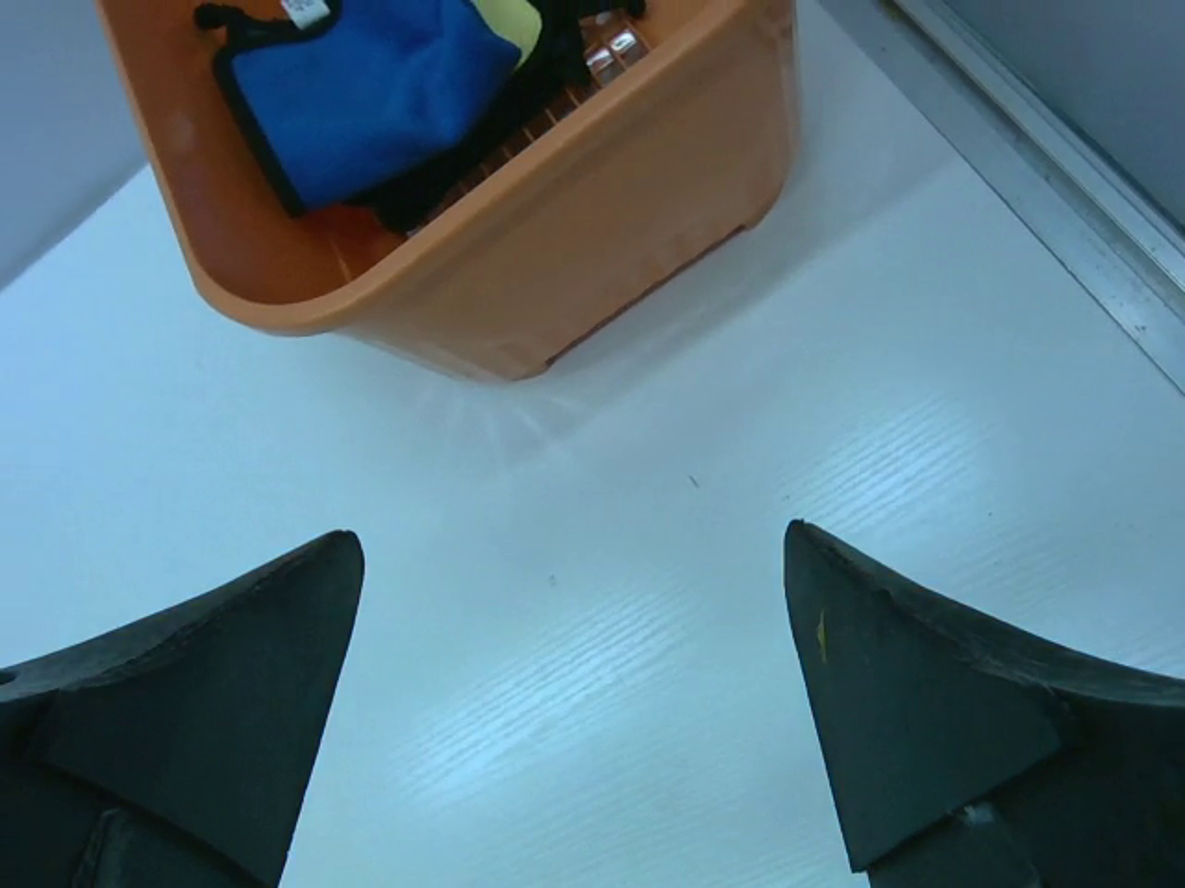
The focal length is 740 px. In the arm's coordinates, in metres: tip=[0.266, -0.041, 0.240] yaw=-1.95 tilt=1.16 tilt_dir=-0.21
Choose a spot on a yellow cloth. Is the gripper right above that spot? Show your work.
Yellow cloth: pixel (521, 32)
Going straight down, the gripper lands at: (753, 598)
Gap right in the picture ≈ -0.094 m
Gap up in the picture ≈ 0.300 m
Picture right, in the arm's axes = (cos(yaw), sin(yaw)) = (cos(-1.95), sin(-1.95)) = (-0.370, -0.929)
Picture up, in the arm's axes = (-sin(yaw), cos(yaw)) = (0.929, -0.370)
Move = gap right × picture right + gap up × picture up = -0.094 × (-0.370, -0.929) + 0.300 × (0.929, -0.370) = (0.313, -0.024) m
New position = tip + move = (0.266, -0.041) + (0.313, -0.024) = (0.579, -0.065) m
Length of the move = √(0.313² + (-0.024)²) = 0.314 m
Lined up (within 0.02 m)? 0.314 ≥ 0.02, so no
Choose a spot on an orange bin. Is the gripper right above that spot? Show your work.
Orange bin: pixel (639, 171)
Going straight down, the gripper lands at: (753, 598)
Gap right in the picture ≈ -0.011 m
Gap up in the picture ≈ 0.152 m
Picture right, in the arm's axes = (cos(yaw), sin(yaw)) = (cos(-1.95), sin(-1.95)) = (-0.370, -0.929)
Picture up, in the arm's axes = (-sin(yaw), cos(yaw)) = (0.929, -0.370)
Move = gap right × picture right + gap up × picture up = -0.011 × (-0.370, -0.929) + 0.152 × (0.929, -0.370) = (0.145, -0.046) m
New position = tip + move = (0.266, -0.041) + (0.145, -0.046) = (0.411, -0.087) m
Length of the move = √(0.145² + (-0.046)²) = 0.152 m
Lined up (within 0.02 m)? 0.152 ≥ 0.02, so no
